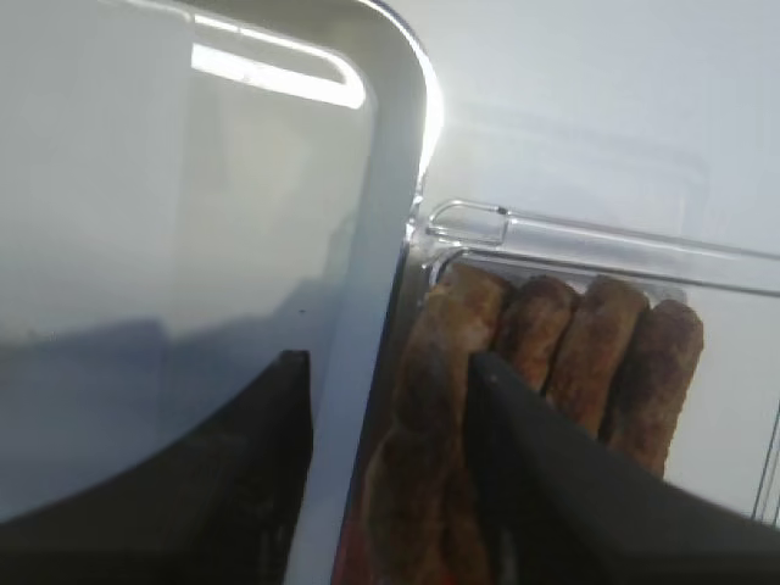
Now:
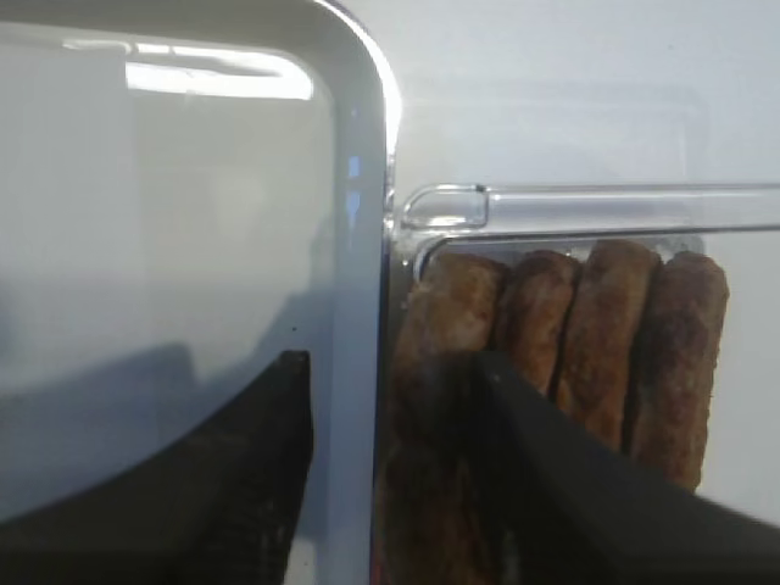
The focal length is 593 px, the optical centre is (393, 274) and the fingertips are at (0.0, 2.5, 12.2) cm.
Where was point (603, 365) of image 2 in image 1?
[587, 387]
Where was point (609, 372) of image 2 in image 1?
[592, 394]
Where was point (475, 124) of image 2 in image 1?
[504, 152]
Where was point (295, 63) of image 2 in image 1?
[350, 65]
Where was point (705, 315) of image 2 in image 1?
[682, 359]
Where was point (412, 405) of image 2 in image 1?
[416, 392]
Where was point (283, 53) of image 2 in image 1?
[341, 53]
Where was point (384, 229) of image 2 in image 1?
[406, 233]
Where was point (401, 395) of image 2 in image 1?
[408, 382]
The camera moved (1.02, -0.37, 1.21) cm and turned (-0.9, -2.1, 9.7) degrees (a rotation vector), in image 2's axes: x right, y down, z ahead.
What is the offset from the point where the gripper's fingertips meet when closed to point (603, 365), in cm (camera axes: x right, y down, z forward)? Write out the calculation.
In image 1: (587, 387)
Lens distortion: small
Without the rotation = (587, 387) rotated by (0.9, 2.1, -9.7) degrees = (627, 342)
Disparity in x = 627 - 603 = 24 px
Pixels from centre = 627 - 393 = 234 px
Depth = (focal length * move right - pixels from centre * move ahead) / disparity = (593 * 1.02 - 234 * 1.21) / 24 = (604.86 - 283.14) / 24 = 321.72 / 24 = 13.4 cm
Right of the camera = (x - centre x) * depth / focal length = (603 - 393) * 13.4 / 593 = 4.7 cm
Down from the camera = (y - centre y) * depth / focal length = (365 - 274) * 13.4 / 593 = 2.1 cm
Offset = (right, down, depth) - fingertips = (4.7, 2.1, 13.4) - (0.0, 2.5, 12.2) = (4.7, -0.4, 1.2) cm
Between the fingers? maybe
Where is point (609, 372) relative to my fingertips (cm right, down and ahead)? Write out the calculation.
In image 1: (592, 394)
Lens distortion: small
Without the rotation = (592, 394) rotated by (0.9, 2.1, -9.7) degrees = (633, 349)
Disparity in x = 633 - 609 = 24 px
Pixels from centre = 633 - 393 = 240 px
Depth = (focal length * move right - pixels from centre * move ahead) / disparity = (593 * 1.02 - 240 * 1.21) / 24 = (604.86 - 290.4) / 24 = 314.46 / 24 = 13.1 cm
Right of the camera = (x - centre x) * depth / focal length = (609 - 393) * 13.1 / 593 = 4.8 cm
Down from the camera = (y - centre y) * depth / focal length = (372 - 274) * 13.1 / 593 = 2.2 cm
Offset = (right, down, depth) - fingertips = (4.8, 2.2, 13.1) - (0.0, 2.5, 12.2) = (4.8, -0.3, 0.9) cm
Between the fingers? maybe
